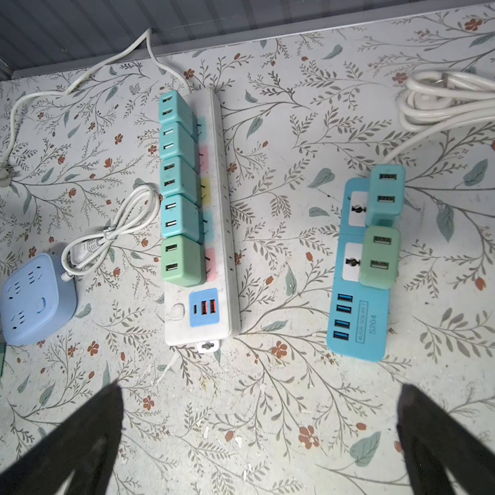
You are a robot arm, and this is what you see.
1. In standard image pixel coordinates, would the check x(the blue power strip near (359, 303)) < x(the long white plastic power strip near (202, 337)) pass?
no
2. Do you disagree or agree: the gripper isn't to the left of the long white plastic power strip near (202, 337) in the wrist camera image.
agree
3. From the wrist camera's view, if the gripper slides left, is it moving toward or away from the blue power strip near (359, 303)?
away from
